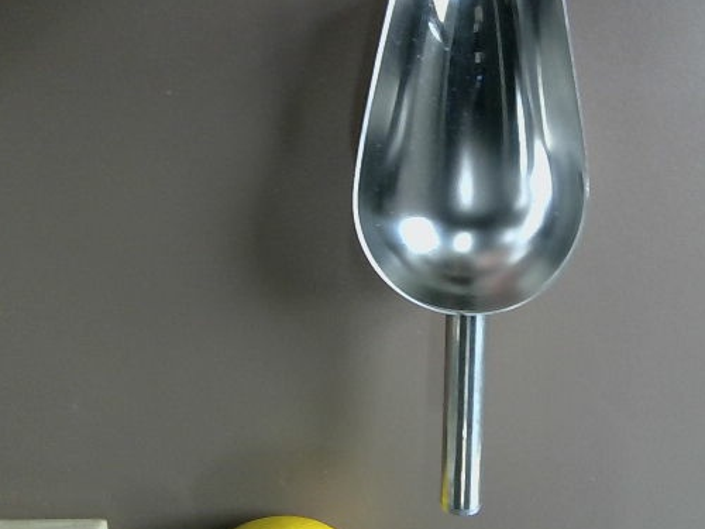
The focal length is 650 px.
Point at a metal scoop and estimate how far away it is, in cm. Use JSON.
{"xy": [473, 174], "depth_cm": 29.0}
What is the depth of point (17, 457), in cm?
31.6
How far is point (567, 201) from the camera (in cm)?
28.5
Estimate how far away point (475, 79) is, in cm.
28.4
